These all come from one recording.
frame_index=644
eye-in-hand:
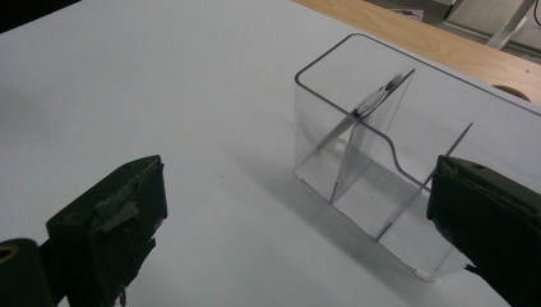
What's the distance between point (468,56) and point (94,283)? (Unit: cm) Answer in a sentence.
The vector from point (468,56) to point (94,283) has a length of 42cm.
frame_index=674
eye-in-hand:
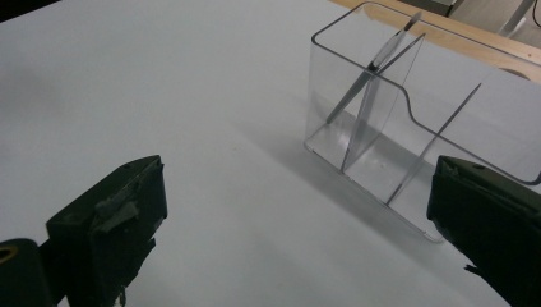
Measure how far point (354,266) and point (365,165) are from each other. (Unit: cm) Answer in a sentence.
Point (354,266) and point (365,165) are 8cm apart.
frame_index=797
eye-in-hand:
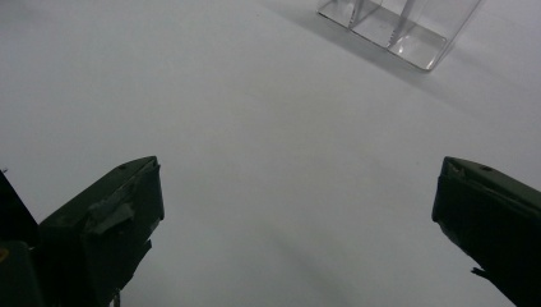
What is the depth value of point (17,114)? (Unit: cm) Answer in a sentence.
From the viewpoint of this photo, point (17,114) is 21cm away.
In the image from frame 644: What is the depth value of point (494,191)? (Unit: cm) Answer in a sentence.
The z-distance from the camera to point (494,191) is 7cm.
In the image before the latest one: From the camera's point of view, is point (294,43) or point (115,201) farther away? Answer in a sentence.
Between point (115,201) and point (294,43), the one lying at greater depth is point (294,43).
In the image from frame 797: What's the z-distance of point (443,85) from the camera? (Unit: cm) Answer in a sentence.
Seen from the camera, point (443,85) lies at a depth of 24cm.
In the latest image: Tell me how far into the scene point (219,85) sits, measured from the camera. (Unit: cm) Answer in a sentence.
The distance between the lens and point (219,85) is 23cm.
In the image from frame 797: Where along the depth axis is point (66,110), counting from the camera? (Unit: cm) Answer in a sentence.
Measured from the camera, point (66,110) is 22cm away.
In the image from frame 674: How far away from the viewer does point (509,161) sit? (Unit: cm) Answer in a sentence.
The range from the camera to point (509,161) is 23cm.
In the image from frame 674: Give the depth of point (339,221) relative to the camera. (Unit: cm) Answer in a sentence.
Measured from the camera, point (339,221) is 20cm away.
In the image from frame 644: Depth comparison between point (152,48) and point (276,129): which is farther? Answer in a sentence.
Measured from the camera, the farther of point (152,48) and point (276,129) is point (152,48).
